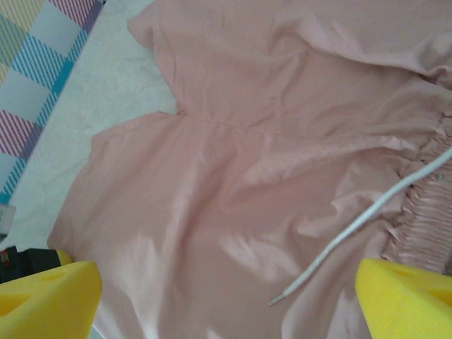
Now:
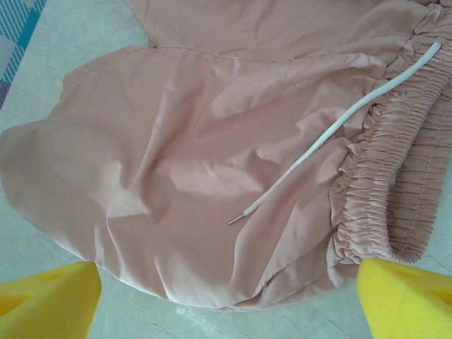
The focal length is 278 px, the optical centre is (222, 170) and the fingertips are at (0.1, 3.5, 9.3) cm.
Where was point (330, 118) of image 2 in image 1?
[367, 199]
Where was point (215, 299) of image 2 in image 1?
out of view
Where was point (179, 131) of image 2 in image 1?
[211, 202]
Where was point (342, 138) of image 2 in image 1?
[382, 221]
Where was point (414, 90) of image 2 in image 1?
[450, 176]
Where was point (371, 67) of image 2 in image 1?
[404, 150]
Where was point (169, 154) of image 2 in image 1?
[200, 226]
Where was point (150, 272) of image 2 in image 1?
out of view
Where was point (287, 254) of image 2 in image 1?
out of view
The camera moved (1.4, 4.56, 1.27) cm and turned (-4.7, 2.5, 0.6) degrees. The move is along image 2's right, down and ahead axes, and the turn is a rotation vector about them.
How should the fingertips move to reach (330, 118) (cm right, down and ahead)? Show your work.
Match in image 1: (367, 199)
Lens distortion: small
With the camera's turn undone = (367, 199) rotated by (4.7, -2.5, -0.6) degrees = (351, 174)
Shift in y = 174 - 118 = 56 px
Pixels from centre = 174 - 170 = 4 px
Depth = (focal length × move down - pixels from centre × move ahead) / shift = (278 × 4.56 - 4 × 1.27) / 56 = (1267.68 - 5.08) / 56 = 1262.6 / 56 = 22.5 cm
Right of the camera = (x - centre x) × depth / focal length = (330 - 222) × 22.5 / 278 = 8.7 cm
Down from the camera = (y - centre y) × depth / focal length = (118 - 170) × 22.5 / 278 = -4.2 cm
From the fingertips = (right, down, depth) - fingertips = (8.7, -4.2, 22.5) - (0.1, 3.5, 9.3) = (8.6, -7.7, 13.2) cm
Between the fingers? no
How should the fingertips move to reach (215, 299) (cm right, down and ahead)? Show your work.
Match in image 1: out of view, so can't triangulate
Depth by eye ≈ 24.4 cm
Right of the camera = (x - centre x) × depth / focal length = (215 - 222) × 24.4 / 278 = -0.6 cm
Down from the camera = (y - centre y) × depth / focal length = (299 - 170) × 24.4 / 278 = 11.3 cm
From the fingertips = (right, down, depth) - fingertips = (-0.6, 11.3, 24.4) - (0.1, 3.5, 9.3) = (-0.7, 7.8, 15.1) cm
Between the fingers? no
